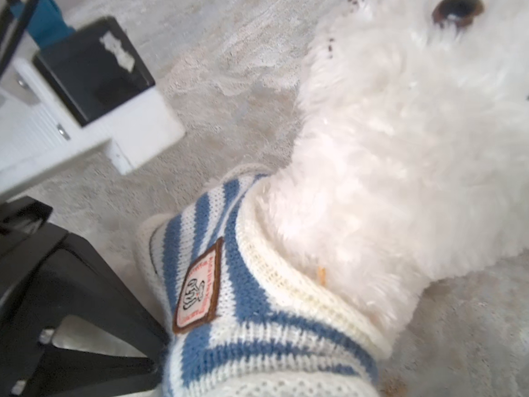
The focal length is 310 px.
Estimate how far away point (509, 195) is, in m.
0.101
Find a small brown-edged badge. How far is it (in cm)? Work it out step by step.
Position in the image: (198, 296)
Edge pixels: (192, 328), (209, 247)
Apparent size = sqrt((209 - 192)**2 + (328 - 247)**2) = 83 px
True size ~ 2.9 cm
Distance = focal length * true size / apparent size = 310 * 2.9 / 83 = 10.8 cm
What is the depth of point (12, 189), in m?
0.111
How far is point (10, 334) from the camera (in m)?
0.109
